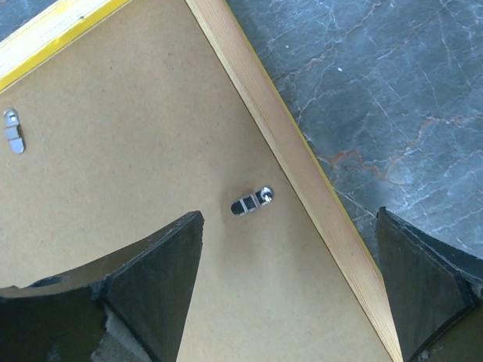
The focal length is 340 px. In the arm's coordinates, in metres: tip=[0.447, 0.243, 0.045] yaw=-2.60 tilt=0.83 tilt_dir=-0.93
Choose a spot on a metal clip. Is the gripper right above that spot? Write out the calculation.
Metal clip: pixel (12, 129)
Where the gripper would land: (294, 209)
Error right in the picture ≈ -0.152 m
Error up in the picture ≈ 0.042 m
Picture right, in the arm's axes = (cos(yaw), sin(yaw)) = (cos(-2.60), sin(-2.60)) = (-0.857, -0.516)
Picture up, in the arm's axes = (-sin(yaw), cos(yaw)) = (0.516, -0.857)
Move = error right · picture right + error up · picture up = -0.152 · (-0.857, -0.516) + 0.042 · (0.516, -0.857) = (0.152, 0.042) m
Goal = tip + move = (0.447, 0.243) + (0.152, 0.042) = (0.599, 0.285) m
Distance to move = √(0.152² + 0.042²) = 0.158 m
Lined up (within 0.02 m)? 0.158 ≥ 0.02, so no
